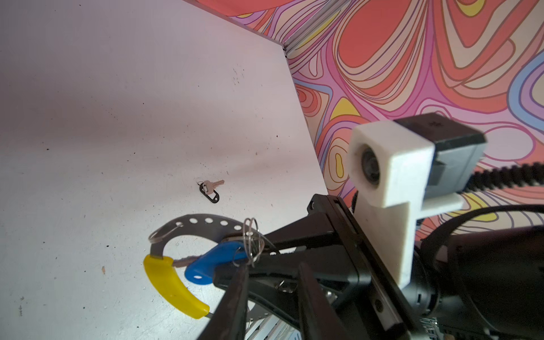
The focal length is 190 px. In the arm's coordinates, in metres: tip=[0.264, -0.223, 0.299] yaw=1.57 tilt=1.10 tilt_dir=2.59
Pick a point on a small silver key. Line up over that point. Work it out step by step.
Small silver key: at (208, 186)
Where the gripper would land: (130, 261)
Error right in the picture ≈ 0.104 m
Error up in the picture ≈ 0.129 m
Picture right, in the arm's axes = (cos(yaw), sin(yaw)) = (cos(1.57), sin(1.57)) = (0.001, 1.000)
Picture up, in the arm's axes = (-sin(yaw), cos(yaw)) = (-1.000, 0.001)
Move = error right * picture right + error up * picture up = 0.104 * (0.001, 1.000) + 0.129 * (-1.000, 0.001) = (-0.129, 0.104) m
Goal = tip + move = (0.264, -0.223) + (-0.129, 0.104) = (0.135, -0.119) m
Length of the move = sqrt((-0.129)^2 + 0.104^2) = 0.166 m
Lined up already (within 0.02 m)? 0.166 >= 0.02, so no
